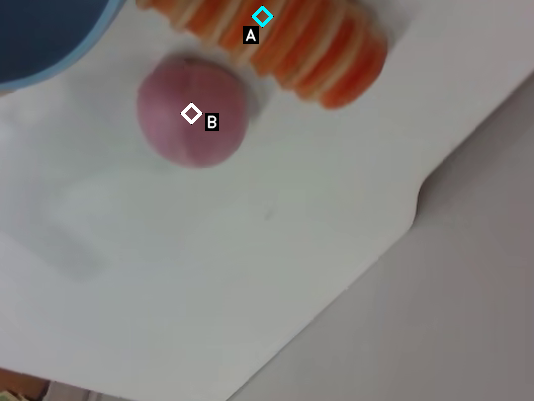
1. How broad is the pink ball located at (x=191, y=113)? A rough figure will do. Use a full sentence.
The pink ball located at (x=191, y=113) is roughly 6 centimetres across.
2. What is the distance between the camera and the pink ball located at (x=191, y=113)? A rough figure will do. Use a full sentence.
From where the picture was taken, the pink ball located at (x=191, y=113) is about 34 centimetres away.
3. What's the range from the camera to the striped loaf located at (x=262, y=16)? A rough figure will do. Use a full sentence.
The striped loaf located at (x=262, y=16) sits 30 centimetres from the camera.
